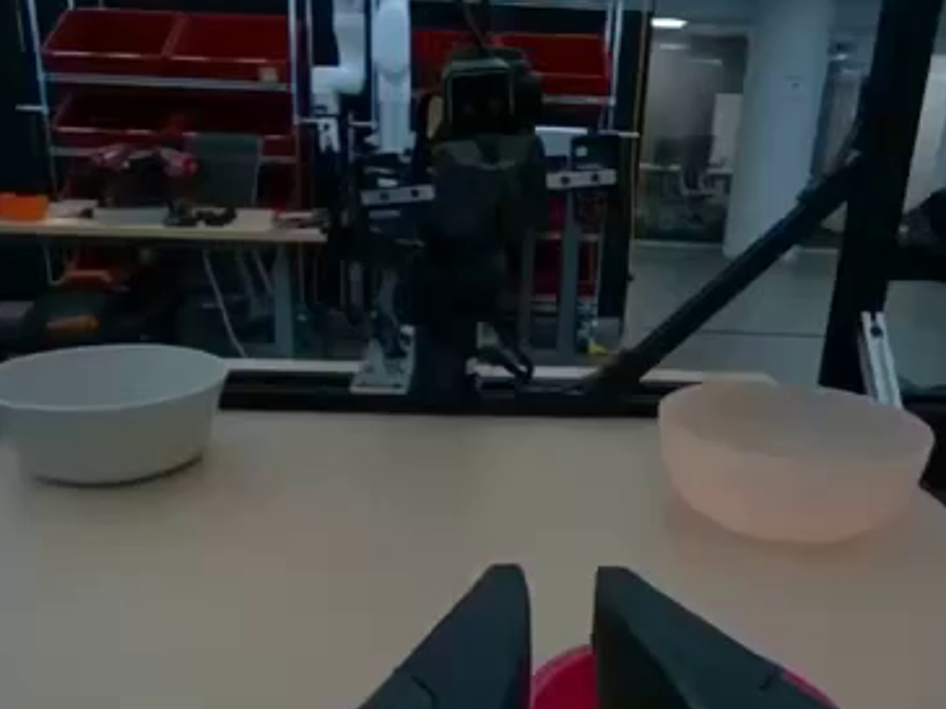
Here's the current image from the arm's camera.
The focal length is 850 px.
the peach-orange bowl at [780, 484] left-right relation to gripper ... right
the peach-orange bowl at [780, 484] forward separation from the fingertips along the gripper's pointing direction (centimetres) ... 37.3
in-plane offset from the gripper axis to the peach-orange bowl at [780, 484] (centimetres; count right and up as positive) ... (15.7, -12.7)
